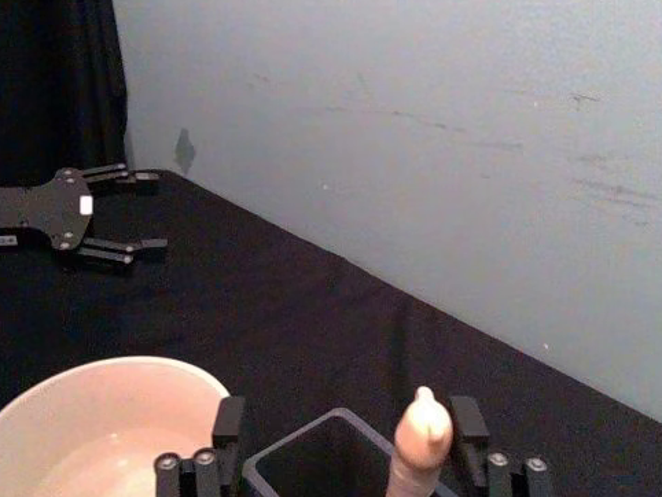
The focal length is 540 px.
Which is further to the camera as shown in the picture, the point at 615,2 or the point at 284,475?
the point at 615,2

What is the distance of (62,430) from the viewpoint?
31.3 cm

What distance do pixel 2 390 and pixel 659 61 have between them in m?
0.525

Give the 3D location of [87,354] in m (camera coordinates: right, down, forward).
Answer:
(-0.210, 0.092, 0.461)

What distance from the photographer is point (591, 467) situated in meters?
0.361

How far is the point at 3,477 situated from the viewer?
27.0 centimetres

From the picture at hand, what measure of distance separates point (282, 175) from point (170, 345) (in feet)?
0.939

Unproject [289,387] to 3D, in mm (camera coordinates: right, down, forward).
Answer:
(-33, 111, 431)

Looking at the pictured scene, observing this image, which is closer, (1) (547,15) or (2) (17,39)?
(1) (547,15)

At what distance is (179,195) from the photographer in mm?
798

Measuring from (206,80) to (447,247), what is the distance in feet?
1.440

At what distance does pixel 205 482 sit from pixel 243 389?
1.024ft

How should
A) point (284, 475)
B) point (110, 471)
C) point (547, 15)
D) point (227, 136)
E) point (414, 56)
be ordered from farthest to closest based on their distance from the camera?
1. point (227, 136)
2. point (414, 56)
3. point (547, 15)
4. point (110, 471)
5. point (284, 475)

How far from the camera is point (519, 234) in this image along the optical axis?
0.455m

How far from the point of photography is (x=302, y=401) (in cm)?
41.7

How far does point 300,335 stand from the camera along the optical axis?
1.607 ft

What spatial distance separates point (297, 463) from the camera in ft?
0.705

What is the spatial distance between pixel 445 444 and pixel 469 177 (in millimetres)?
351

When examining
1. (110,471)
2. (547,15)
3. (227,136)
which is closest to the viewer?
(110,471)

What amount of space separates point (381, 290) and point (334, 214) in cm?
11.6

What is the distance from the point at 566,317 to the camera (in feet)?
1.456

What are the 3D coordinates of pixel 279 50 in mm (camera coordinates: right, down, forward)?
(-60, -230, 622)

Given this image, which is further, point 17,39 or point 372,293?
point 17,39
